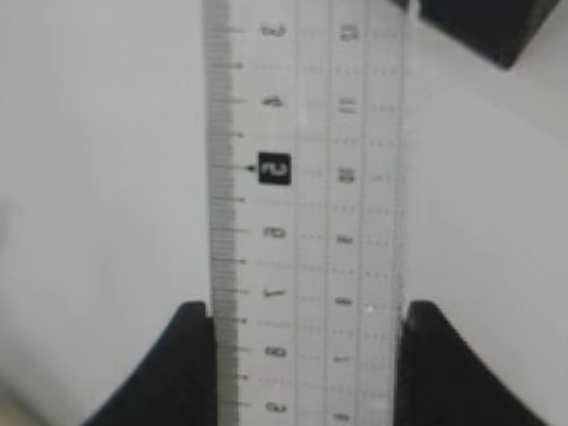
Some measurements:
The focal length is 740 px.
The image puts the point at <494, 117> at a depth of 26.8 cm.
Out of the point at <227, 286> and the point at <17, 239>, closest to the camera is the point at <227, 286>.
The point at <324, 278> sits 11.3 cm from the camera.
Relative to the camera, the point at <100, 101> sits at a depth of 29.1 cm.
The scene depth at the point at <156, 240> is 27.4 cm.
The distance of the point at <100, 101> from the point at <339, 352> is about 20.2 cm.
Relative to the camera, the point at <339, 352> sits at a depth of 11.7 cm.
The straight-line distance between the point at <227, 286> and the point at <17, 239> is 18.9 cm.
